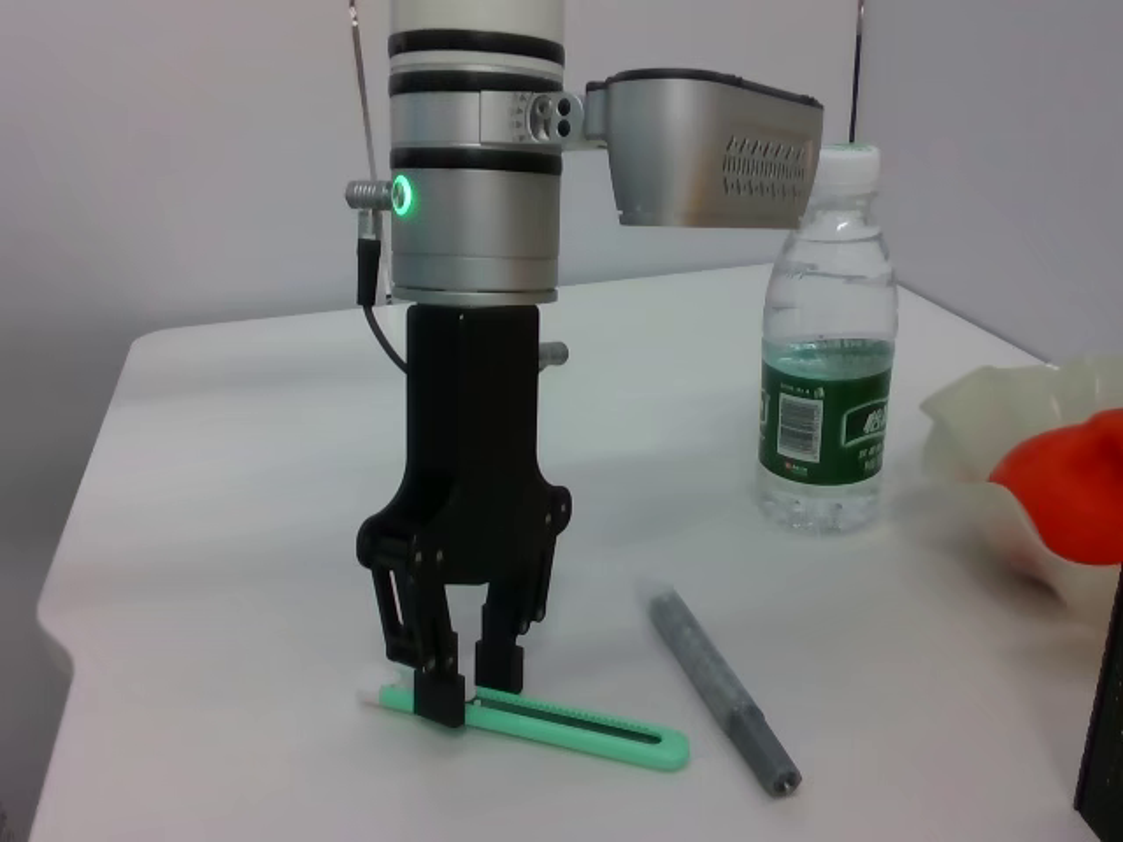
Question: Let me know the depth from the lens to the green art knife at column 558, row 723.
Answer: The depth is 15.3 inches.

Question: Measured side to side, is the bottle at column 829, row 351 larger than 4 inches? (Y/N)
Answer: N.

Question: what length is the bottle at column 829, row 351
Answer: 7.0 inches or so.

